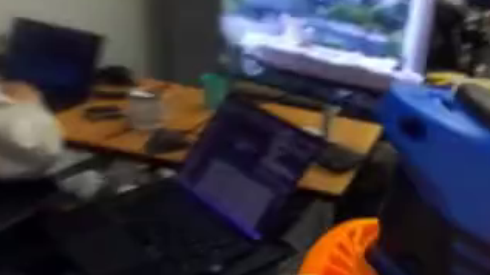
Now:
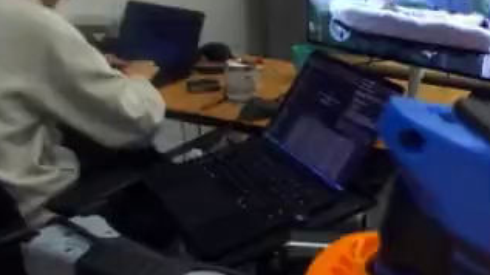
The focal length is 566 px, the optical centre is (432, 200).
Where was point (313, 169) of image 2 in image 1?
[227, 216]
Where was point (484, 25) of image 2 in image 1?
[398, 69]
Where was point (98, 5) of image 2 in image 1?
out of view
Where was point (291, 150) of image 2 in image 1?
[204, 196]
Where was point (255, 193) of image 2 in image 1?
[167, 243]
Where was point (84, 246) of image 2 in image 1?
out of view
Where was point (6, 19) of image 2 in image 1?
out of view
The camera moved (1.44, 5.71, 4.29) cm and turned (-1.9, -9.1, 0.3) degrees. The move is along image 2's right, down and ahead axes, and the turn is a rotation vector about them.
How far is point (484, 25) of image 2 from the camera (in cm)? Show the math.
Same point in image 1: (398, 69)
Lens distortion: small
Without the rotation = (398, 69) rotated by (1.9, 9.1, -0.3) degrees = (487, 49)
Shift in y = 49 − 25 = 24 px
Pixels from centre = 49 − 200 = -151 px
Depth = (focal length × move down − pixels from centre × move ahead) / shift = (566 × 5.71 − (-151) × 4.29) / 24 = (3231.86 − (-647.79)) / 24 = 3879.65 / 24 = 161.7 cm
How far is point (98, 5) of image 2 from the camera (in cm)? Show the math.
Same point in image 1: out of view, so can't triangulate
Depth ≈ 279.2 cm
